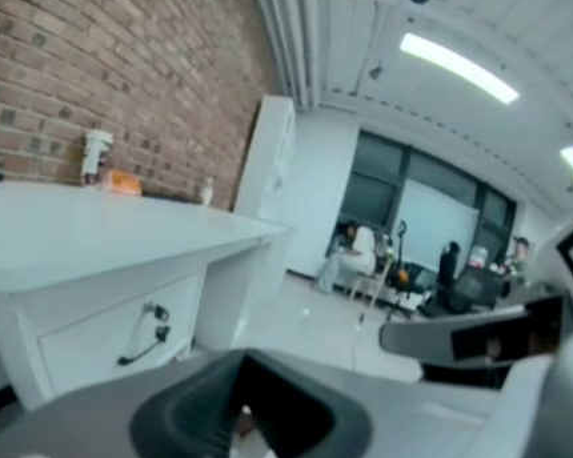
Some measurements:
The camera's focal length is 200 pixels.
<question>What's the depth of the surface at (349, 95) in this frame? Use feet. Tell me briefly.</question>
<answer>Around 9.1 ft.</answer>
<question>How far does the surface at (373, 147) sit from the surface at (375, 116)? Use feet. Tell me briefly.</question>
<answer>Somewhere around 1.8 ft.</answer>
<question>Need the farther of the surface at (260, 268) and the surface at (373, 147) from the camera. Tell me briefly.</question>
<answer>It's the surface at (373, 147).</answer>
